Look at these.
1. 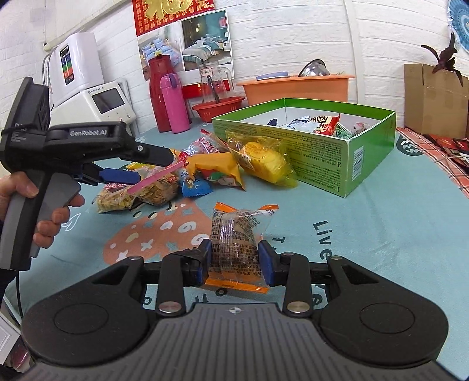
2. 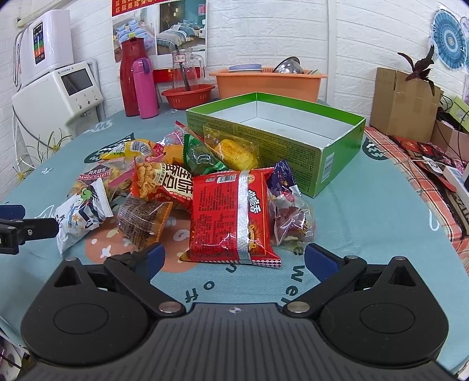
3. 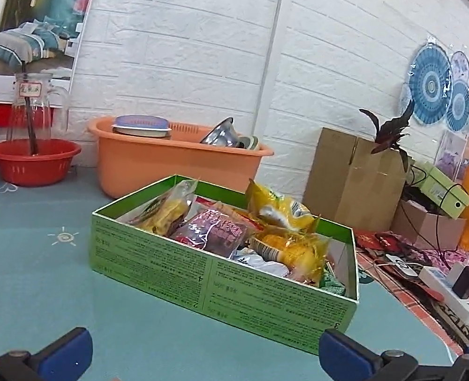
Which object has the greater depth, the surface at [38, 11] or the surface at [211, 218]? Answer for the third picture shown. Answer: surface at [38, 11]
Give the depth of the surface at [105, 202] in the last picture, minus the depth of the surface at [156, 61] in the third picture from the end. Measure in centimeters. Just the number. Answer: -8.6
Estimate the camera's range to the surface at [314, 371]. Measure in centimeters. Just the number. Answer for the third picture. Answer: 28.0
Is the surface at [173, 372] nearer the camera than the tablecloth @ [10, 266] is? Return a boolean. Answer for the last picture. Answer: True
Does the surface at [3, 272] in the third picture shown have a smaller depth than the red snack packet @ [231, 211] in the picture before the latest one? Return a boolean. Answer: False
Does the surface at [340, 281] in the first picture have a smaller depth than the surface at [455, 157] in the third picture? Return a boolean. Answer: True
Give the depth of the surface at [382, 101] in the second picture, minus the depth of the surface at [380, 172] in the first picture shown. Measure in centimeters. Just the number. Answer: 37.9
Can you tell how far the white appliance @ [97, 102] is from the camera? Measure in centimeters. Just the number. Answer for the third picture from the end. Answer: 69.5
